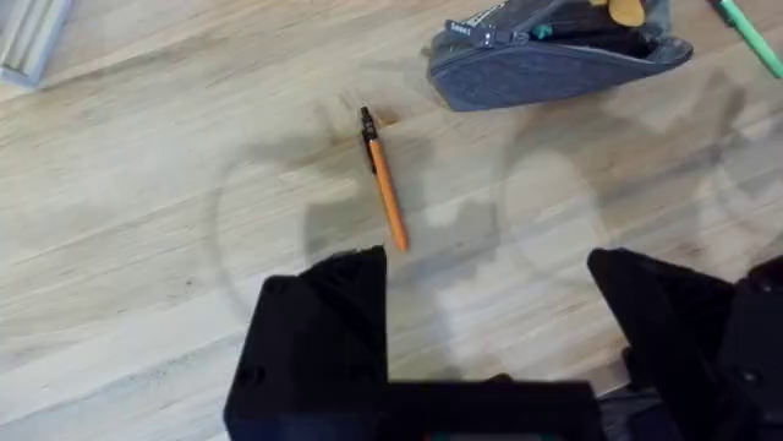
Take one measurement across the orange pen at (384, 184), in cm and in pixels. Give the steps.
Actual span ≈ 14.5 cm
Edges: (361, 109), (405, 250)
Span in pixels = √((405 - 361)² + (250 - 109)²) = 148 px
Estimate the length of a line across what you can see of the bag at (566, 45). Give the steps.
Actual span ≈ 23.8 cm
Edges: (429, 64), (668, 31)
Span in pixels = √((668 - 429)² + (64 - 31)²) = 241 px
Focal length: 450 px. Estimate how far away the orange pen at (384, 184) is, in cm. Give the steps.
Distance = focal length · actual span / span in pixels = 450 · 14.5 / 148 = 44.1 cm
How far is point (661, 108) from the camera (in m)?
0.474
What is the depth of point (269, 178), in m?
0.432
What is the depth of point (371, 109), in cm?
43.8
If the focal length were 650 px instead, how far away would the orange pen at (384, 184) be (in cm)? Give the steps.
Distance = focal length · actual span / span in pixels = 650 · 14.5 / 148 = 63.7 cm
